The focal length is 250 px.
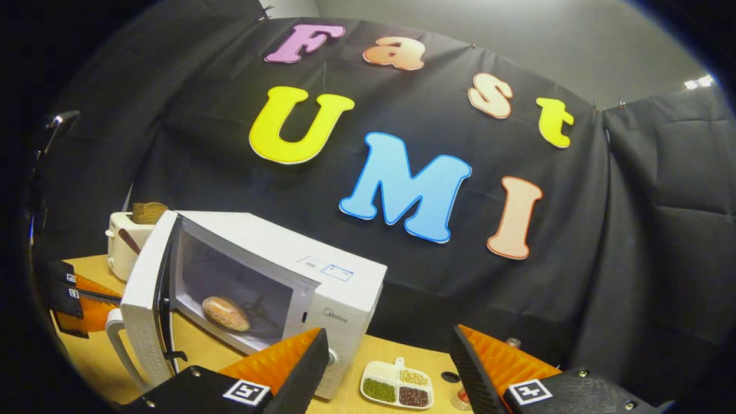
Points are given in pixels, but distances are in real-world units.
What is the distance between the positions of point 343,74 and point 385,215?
0.60 meters

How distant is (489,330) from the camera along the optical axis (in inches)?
24.72

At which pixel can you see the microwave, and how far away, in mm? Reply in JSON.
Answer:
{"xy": [343, 289], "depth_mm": 317}

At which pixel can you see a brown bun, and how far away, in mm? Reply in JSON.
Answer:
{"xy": [226, 313], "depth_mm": 358}

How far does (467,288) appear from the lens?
0.66 meters

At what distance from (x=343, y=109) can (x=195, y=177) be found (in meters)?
0.60

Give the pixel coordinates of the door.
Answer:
(144, 308)

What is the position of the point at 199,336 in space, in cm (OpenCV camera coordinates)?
(-33.7, 26.8, 32.6)

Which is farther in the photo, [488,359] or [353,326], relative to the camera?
[353,326]

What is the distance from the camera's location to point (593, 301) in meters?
0.46

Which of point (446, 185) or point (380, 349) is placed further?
point (446, 185)

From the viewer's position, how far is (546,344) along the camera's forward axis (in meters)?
0.57

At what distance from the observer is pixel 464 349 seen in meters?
0.10

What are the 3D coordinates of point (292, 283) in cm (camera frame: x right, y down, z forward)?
(-10.5, 11.6, 30.8)

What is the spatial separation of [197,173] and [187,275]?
517 mm

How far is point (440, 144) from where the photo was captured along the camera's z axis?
2.366 feet

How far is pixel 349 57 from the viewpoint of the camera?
79.2cm

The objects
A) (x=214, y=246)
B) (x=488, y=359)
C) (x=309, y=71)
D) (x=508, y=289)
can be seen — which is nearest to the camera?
(x=488, y=359)

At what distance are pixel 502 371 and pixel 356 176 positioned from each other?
686 millimetres

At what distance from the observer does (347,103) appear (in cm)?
75.2
